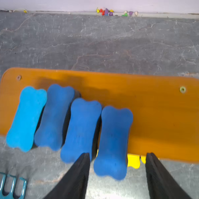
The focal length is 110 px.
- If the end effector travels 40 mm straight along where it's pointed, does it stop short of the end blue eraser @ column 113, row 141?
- No.
